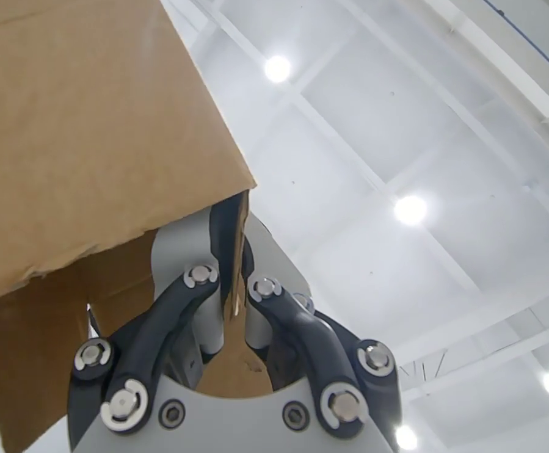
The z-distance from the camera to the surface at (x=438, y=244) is 15.4ft.
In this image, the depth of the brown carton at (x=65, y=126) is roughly 0.3ft.
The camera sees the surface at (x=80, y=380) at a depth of 0.2ft.
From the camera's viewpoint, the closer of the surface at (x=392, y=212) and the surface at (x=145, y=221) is the surface at (x=145, y=221).
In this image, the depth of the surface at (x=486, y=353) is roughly 16.3ft.
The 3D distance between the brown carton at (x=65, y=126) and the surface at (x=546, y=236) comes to 18.6ft.
